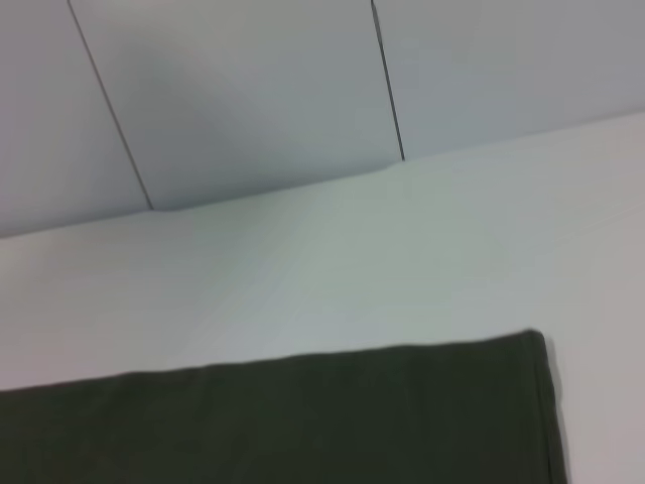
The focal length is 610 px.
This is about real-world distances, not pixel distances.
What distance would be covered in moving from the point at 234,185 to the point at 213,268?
0.774 feet

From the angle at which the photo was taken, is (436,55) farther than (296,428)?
Yes

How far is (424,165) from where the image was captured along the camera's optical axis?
33.58 inches

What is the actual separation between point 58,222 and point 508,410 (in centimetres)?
83.1

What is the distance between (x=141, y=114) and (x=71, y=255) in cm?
22.6

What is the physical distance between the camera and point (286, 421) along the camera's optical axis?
1.407 ft

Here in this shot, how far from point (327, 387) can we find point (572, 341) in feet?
0.59

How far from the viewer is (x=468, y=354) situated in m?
0.45

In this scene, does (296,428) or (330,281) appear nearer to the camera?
(296,428)

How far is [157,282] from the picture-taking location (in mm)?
712

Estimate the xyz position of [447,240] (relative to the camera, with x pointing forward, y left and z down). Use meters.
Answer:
(0.627, -0.123, -0.005)

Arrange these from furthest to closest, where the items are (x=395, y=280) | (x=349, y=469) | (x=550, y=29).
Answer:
(x=550, y=29) → (x=395, y=280) → (x=349, y=469)

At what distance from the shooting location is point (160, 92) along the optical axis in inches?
34.14

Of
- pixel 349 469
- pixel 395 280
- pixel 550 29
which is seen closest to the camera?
pixel 349 469

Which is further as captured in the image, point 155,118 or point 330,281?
point 155,118

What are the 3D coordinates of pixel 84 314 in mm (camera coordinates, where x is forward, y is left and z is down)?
(685, 272, 77)

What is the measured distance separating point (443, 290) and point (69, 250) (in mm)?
600

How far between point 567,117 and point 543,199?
0.22 metres

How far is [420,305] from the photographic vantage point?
20.81 inches

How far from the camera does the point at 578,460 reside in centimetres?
34.2

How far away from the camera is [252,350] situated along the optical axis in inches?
20.79

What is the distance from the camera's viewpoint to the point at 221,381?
0.49m

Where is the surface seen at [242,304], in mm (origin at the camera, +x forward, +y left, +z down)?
(612, 86, 59)
